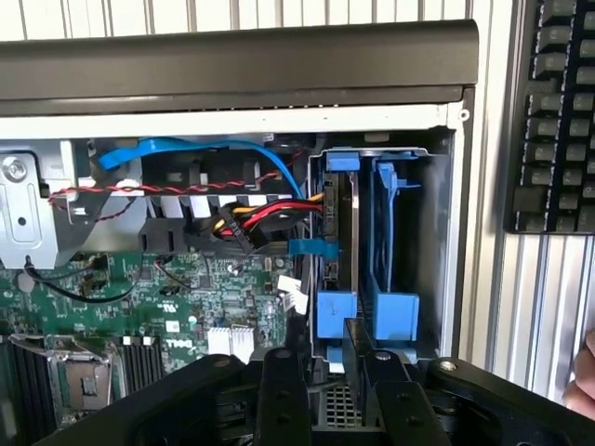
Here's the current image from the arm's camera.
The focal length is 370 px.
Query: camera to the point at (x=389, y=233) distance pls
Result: 21.3 cm
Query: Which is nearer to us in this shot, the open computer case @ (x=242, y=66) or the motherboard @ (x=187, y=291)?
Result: The open computer case
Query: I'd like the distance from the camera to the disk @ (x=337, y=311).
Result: 19.8 cm
